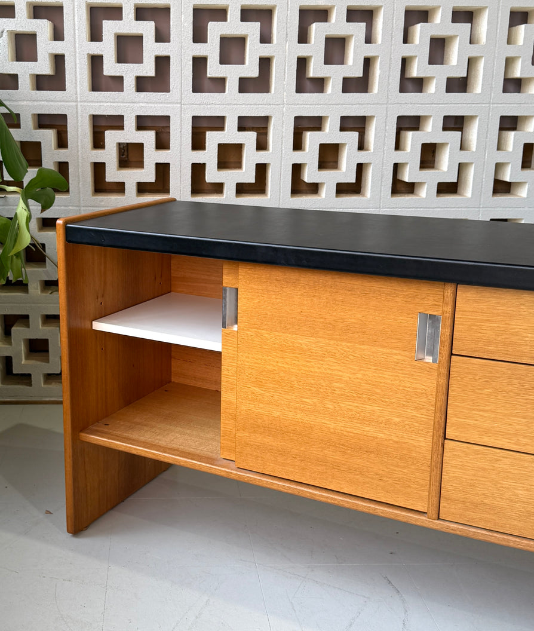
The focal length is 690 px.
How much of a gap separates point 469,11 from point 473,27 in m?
0.07

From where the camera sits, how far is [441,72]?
291 cm

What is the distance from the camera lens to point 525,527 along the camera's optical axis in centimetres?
156

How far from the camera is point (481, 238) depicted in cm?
181

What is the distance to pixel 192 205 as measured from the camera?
240 cm

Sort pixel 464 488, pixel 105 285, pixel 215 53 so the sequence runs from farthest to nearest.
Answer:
1. pixel 215 53
2. pixel 105 285
3. pixel 464 488

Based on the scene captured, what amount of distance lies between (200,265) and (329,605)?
1.14 meters

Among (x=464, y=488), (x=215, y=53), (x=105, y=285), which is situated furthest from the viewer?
(x=215, y=53)

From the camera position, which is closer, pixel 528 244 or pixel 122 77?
pixel 528 244

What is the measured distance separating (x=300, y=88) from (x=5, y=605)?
2.30m

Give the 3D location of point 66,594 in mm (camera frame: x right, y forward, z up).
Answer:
(-546, 1877, -761)

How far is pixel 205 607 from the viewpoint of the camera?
1.84 m

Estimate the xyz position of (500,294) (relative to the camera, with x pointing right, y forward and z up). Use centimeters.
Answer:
(50, 147, 4)

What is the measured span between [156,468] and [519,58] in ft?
7.38

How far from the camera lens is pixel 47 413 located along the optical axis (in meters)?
3.08

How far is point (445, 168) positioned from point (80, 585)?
7.25 feet

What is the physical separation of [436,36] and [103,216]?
1.72 meters

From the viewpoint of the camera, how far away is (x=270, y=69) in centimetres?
293

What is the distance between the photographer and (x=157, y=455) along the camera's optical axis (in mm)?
1979

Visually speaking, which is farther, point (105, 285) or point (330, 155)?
point (330, 155)

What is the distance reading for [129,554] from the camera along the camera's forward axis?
6.78 ft

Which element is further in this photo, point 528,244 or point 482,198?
point 482,198

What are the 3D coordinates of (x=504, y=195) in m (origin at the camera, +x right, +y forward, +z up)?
(1.08, 3.13, 0.54)
